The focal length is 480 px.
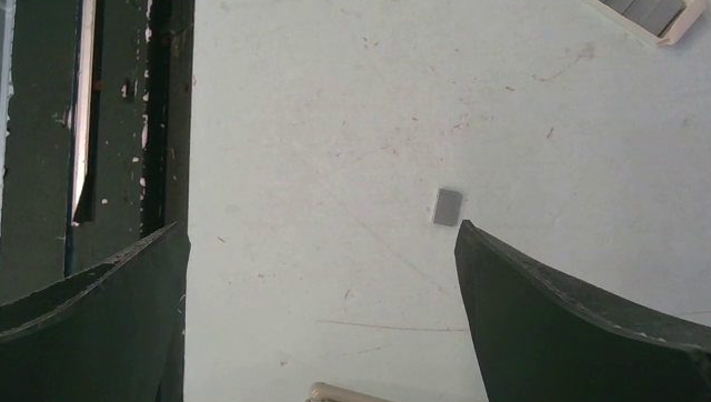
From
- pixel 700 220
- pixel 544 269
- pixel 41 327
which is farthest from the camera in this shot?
pixel 700 220

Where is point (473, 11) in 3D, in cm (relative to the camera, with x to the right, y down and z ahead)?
(7.7, -12.5, 31.5)

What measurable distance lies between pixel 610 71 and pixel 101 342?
31.5 centimetres

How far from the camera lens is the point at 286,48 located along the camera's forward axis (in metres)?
0.33

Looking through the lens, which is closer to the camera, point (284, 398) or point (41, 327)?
point (41, 327)

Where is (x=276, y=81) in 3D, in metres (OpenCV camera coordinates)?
(-0.056, -0.084, 0.330)

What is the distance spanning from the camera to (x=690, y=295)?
0.29 m

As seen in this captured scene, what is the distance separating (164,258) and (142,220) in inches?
9.21

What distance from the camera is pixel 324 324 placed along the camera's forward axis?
317mm

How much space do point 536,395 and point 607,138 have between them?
0.25m

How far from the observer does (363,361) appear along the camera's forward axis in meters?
0.31

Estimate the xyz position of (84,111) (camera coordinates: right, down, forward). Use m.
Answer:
(-0.203, -0.067, 0.343)

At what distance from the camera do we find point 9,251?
0.34 metres

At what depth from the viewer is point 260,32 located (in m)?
0.33

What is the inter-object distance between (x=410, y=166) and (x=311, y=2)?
5.30 inches

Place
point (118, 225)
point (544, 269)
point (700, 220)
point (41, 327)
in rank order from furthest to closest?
point (118, 225) > point (700, 220) > point (544, 269) > point (41, 327)

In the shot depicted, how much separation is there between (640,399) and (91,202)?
0.36 m

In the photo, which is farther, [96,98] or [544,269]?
[96,98]

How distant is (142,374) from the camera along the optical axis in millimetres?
111

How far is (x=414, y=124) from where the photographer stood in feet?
1.04

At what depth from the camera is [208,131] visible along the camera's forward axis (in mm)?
334
